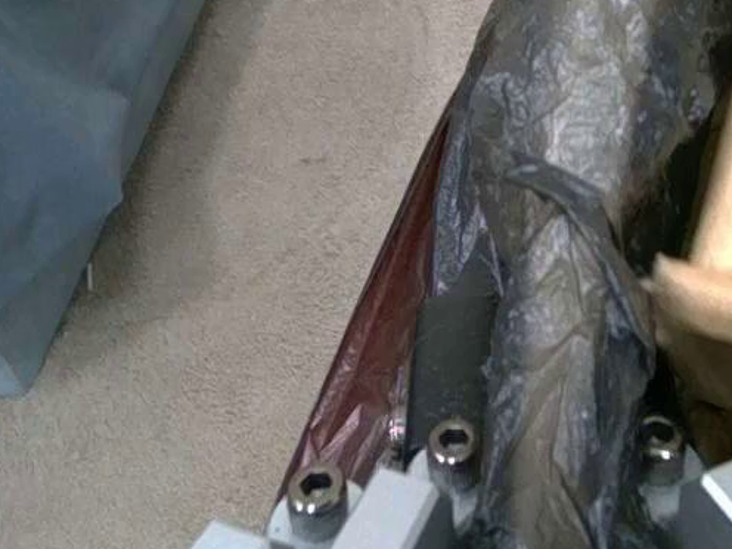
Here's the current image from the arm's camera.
sensor-to-point (225, 194) distance: 694 mm.
point (108, 109) ↔ point (225, 194) distance: 163 mm.
estimated depth of point (208, 415): 575 mm.
